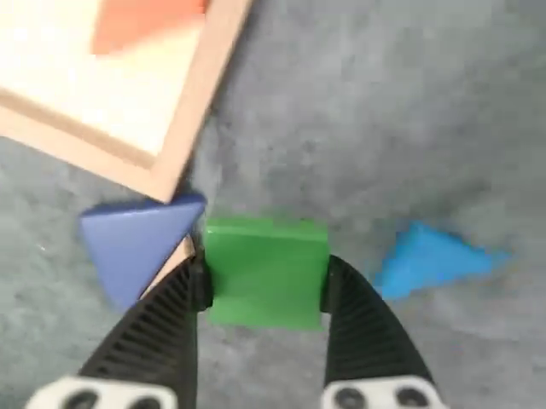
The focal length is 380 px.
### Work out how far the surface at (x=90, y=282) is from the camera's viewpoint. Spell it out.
sixteen centimetres

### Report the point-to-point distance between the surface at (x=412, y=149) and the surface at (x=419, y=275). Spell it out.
five centimetres

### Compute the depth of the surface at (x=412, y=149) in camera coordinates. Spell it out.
fourteen centimetres

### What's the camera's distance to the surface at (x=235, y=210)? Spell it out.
fifteen centimetres

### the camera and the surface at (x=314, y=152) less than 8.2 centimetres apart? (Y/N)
N

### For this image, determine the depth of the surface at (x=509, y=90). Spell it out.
thirteen centimetres

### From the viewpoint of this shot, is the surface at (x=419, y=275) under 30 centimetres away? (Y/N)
Y

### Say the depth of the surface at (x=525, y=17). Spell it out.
twelve centimetres

